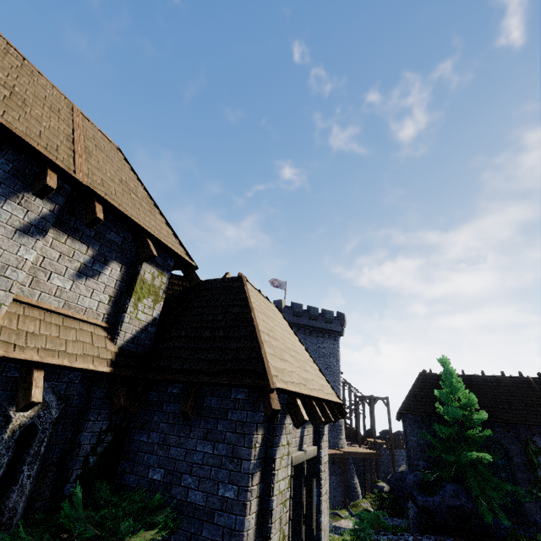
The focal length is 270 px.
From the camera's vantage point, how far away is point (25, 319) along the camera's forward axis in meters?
4.24

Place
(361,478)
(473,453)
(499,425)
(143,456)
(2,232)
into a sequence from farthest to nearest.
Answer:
(361,478)
(499,425)
(473,453)
(143,456)
(2,232)

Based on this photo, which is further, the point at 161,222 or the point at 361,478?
the point at 361,478

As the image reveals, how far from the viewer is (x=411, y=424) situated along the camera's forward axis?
2067 centimetres

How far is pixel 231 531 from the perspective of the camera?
169 inches

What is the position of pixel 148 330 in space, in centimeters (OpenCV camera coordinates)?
(-286, 140, 634)

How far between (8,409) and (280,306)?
108 feet

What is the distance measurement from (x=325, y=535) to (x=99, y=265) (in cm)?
932

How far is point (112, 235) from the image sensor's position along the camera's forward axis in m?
5.95

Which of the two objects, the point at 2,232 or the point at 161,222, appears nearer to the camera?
the point at 2,232

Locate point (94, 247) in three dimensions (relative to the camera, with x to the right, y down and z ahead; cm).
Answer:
(-361, -48, 555)

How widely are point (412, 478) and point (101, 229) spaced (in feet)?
71.2

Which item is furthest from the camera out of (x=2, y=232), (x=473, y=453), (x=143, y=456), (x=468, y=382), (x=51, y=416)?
(x=468, y=382)

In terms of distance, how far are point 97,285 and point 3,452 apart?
285 centimetres

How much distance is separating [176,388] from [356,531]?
1296 centimetres

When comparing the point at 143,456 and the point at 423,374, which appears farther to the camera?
the point at 423,374

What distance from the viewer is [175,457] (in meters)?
5.15

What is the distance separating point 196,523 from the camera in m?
4.53

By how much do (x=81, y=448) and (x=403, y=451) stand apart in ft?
159

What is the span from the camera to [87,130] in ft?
22.1

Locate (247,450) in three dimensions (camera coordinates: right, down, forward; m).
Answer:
(-0.41, 3.15, 4.74)

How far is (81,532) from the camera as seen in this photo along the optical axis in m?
3.45

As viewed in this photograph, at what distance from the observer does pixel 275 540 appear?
469 cm
